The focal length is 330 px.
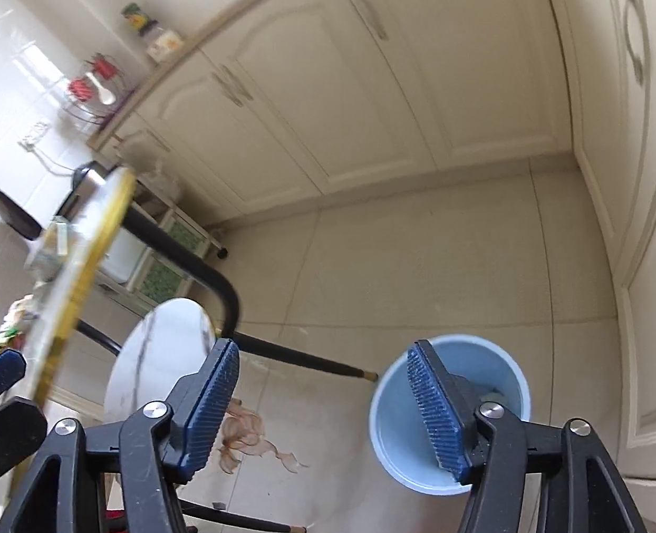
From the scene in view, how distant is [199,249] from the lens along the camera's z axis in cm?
130.2

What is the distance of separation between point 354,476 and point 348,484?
24 mm

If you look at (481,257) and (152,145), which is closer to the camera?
(481,257)

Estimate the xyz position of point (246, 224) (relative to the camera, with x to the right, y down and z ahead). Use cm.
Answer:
(-35.5, -18.2, 137.9)

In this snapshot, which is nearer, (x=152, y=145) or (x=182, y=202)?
(x=152, y=145)

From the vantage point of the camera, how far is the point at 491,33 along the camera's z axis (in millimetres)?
482

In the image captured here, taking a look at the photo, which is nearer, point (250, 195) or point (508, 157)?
point (508, 157)

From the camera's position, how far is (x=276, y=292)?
1.073 m

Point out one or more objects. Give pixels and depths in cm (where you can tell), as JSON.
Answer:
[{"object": "round white stool", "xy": [160, 357]}, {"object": "black chair leg", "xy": [291, 351], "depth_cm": 56.9}, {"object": "bin", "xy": [508, 388], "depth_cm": 43.1}]

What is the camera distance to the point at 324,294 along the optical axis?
0.961 meters

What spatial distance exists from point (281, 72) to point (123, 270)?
33.35 inches

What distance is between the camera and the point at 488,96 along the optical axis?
2.041ft

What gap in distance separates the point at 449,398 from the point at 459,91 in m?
0.763

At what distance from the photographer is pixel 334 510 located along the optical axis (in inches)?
23.22

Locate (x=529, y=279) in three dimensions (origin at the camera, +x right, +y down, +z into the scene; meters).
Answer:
(0.472, 0.030, 0.654)

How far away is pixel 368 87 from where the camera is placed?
2.289 ft

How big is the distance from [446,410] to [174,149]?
3.938ft

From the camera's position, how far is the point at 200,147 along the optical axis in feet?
3.255
